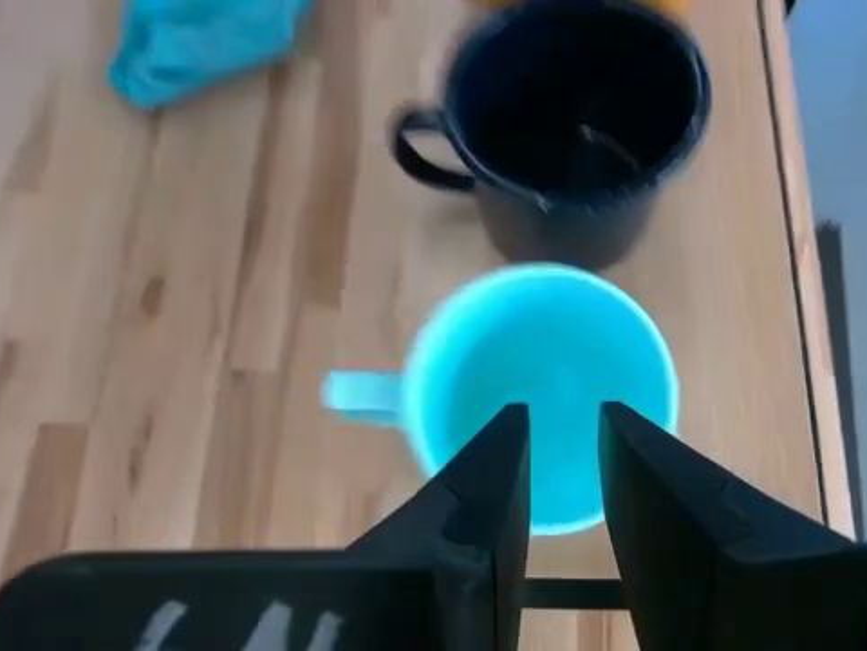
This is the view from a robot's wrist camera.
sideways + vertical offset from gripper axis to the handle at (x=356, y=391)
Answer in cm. left 6.5 cm; down 3.6 cm
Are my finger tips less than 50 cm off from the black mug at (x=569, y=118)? yes
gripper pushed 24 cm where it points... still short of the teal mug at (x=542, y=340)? no
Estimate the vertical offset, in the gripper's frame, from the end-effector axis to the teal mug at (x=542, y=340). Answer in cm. down 2.5 cm
